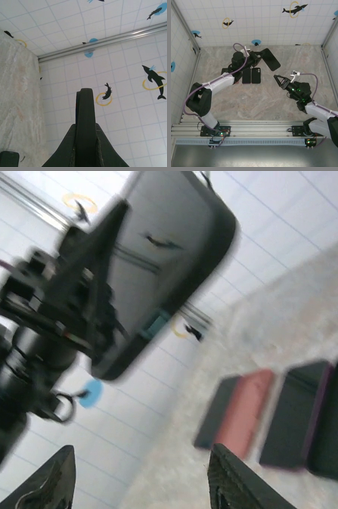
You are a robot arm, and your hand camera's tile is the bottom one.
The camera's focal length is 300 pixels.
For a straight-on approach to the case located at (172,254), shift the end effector 0.009 metres to the right and 0.059 metres up.
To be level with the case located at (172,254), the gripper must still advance 0.032 metres.
